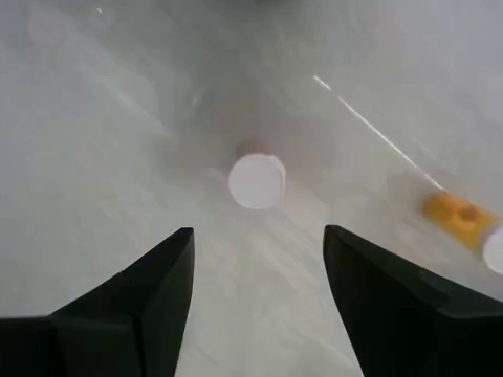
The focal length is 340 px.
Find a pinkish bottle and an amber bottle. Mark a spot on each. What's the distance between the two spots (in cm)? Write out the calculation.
Pinkish bottle: at (257, 180), depth ≈ 15.6 cm
Amber bottle: at (484, 235), depth ≈ 16.3 cm
Difference across the image ≈ 11.4 cm
Depth difference = 16.3 - 15.6 = 0.7 cm
Distance = sqrt(difference across the image^2 + depth difference^2) = sqrt(11.4^2 + 0.7^2) = 11.4 cm
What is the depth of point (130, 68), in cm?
20.8
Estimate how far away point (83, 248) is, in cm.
24.1
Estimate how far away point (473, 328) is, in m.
0.05
